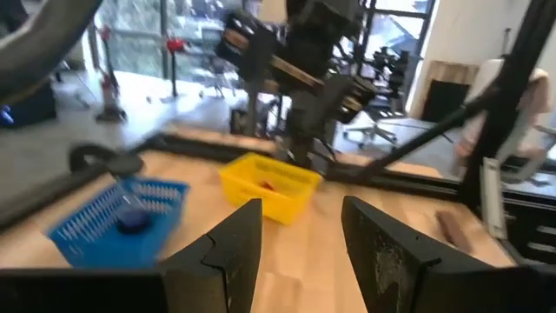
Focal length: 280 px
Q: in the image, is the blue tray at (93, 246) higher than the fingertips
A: no
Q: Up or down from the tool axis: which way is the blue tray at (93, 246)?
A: down
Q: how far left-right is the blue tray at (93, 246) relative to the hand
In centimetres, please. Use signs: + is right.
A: -21.3
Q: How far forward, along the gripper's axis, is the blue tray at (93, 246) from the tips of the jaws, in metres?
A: 0.155
